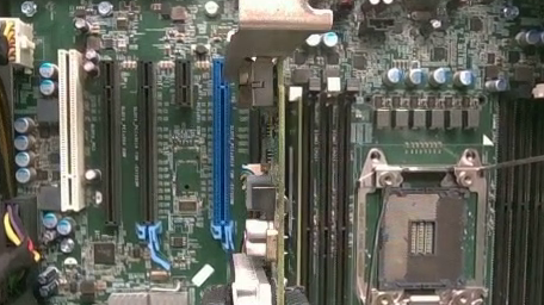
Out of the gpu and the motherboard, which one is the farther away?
The motherboard
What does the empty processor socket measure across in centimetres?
5.0 centimetres
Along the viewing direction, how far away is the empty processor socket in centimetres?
27.0 centimetres
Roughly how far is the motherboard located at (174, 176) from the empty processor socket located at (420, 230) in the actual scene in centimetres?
14.4 centimetres
